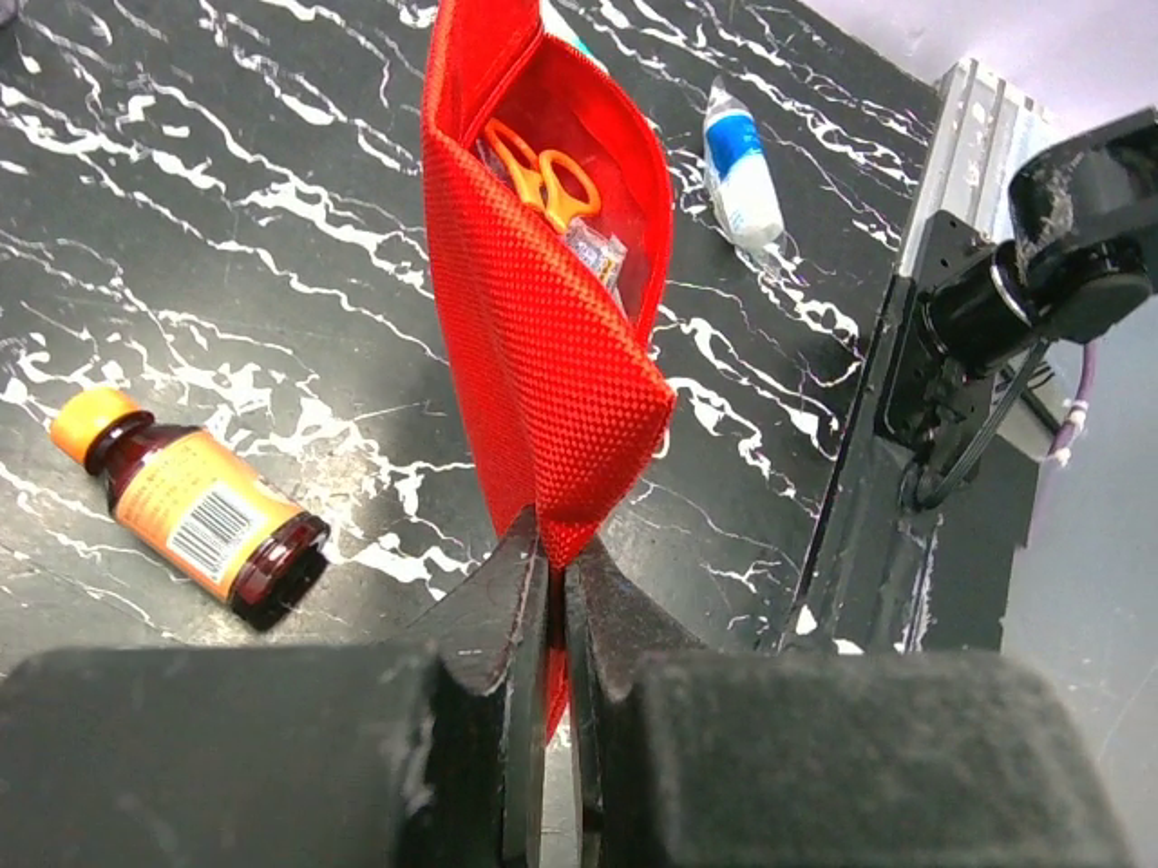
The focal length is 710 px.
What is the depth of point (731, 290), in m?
0.411
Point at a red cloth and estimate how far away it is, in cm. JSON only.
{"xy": [565, 398], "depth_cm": 9.7}
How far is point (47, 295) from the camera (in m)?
0.290
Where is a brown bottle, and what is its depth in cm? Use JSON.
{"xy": [183, 492], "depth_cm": 24.0}
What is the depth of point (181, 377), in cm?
29.6
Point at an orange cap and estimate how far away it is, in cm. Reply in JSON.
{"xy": [94, 407], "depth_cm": 24.9}
